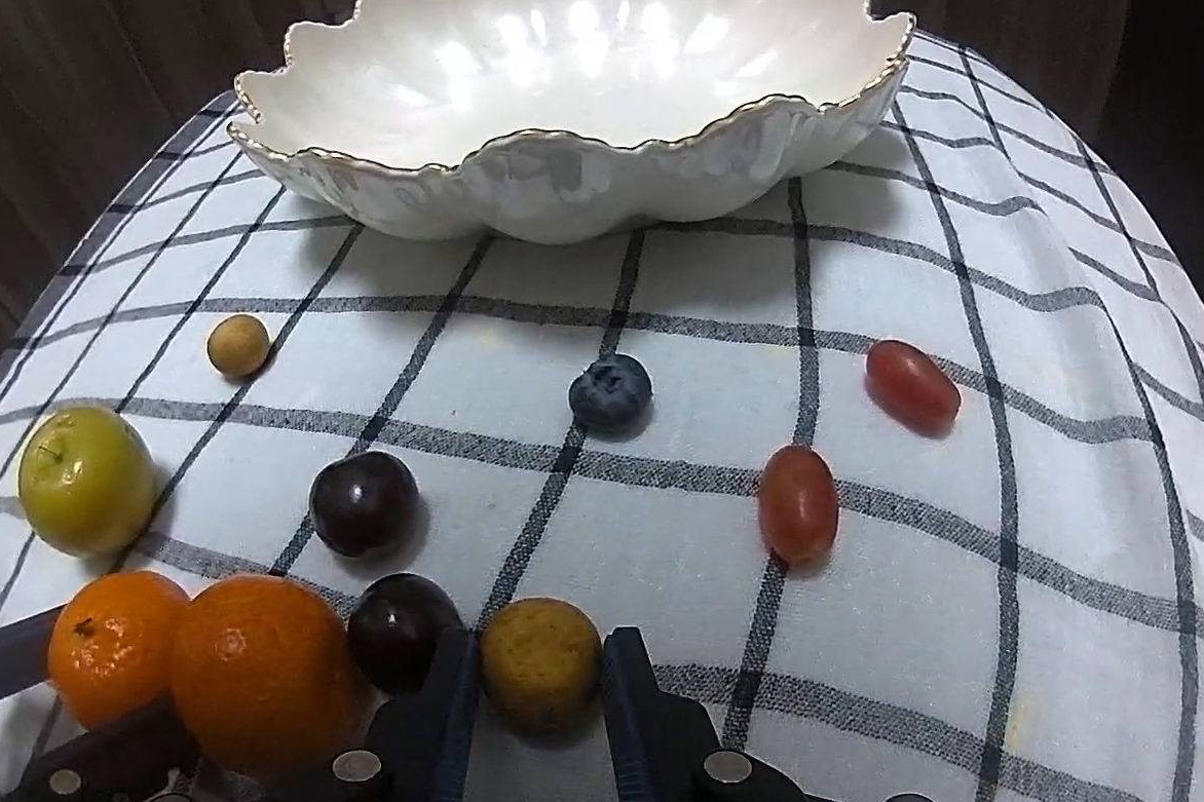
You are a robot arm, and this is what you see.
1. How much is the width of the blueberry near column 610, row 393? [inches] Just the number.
0.9
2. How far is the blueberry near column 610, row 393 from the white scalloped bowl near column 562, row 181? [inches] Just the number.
2.2
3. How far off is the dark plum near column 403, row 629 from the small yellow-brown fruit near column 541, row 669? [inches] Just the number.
1.2
